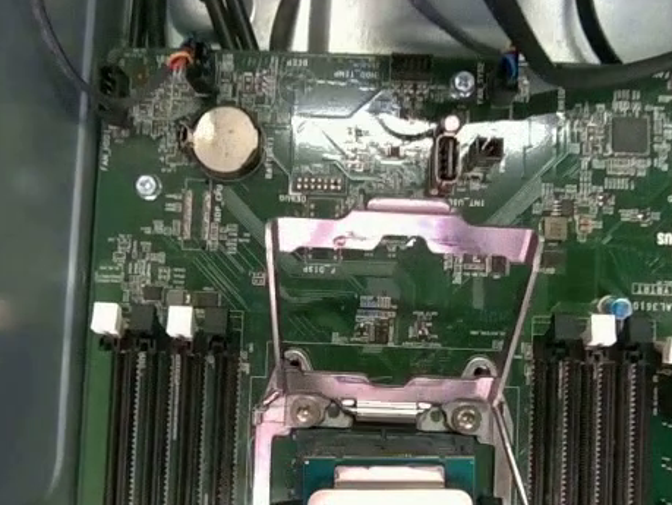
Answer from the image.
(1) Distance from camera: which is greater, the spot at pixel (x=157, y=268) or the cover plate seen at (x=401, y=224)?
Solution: The spot at pixel (x=157, y=268), I'd say.
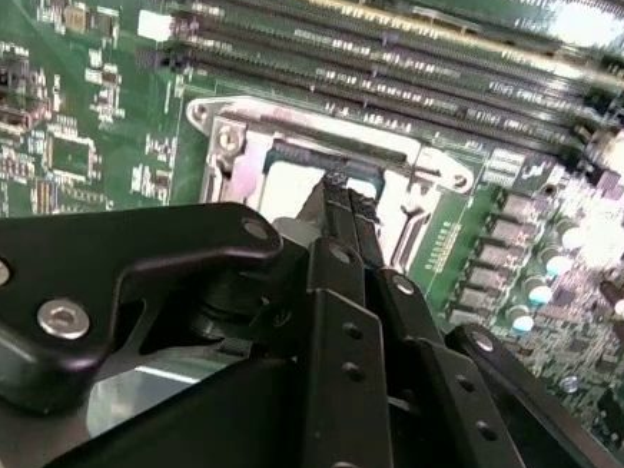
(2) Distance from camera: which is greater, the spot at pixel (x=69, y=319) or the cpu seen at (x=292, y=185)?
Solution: The cpu seen at (x=292, y=185), I'd say.
